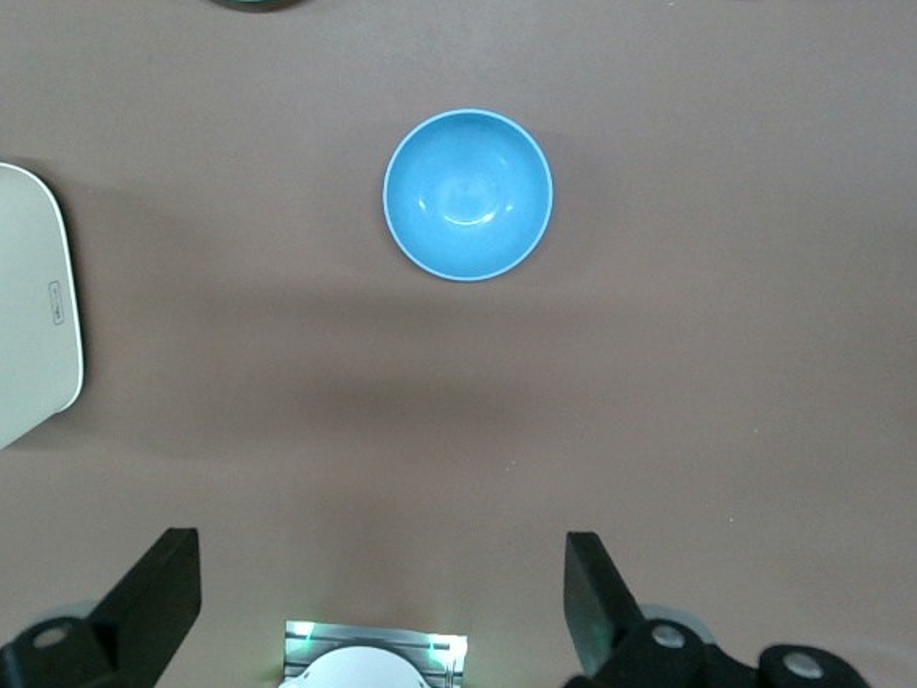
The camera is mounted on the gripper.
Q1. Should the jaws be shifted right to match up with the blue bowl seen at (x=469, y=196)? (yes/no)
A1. yes

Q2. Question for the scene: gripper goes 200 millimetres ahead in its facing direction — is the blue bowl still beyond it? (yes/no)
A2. yes

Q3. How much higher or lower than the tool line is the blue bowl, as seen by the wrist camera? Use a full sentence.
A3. Measured in the wrist cam image, the blue bowl's vertical distance from the end effector's aim line is 128 millimetres up.

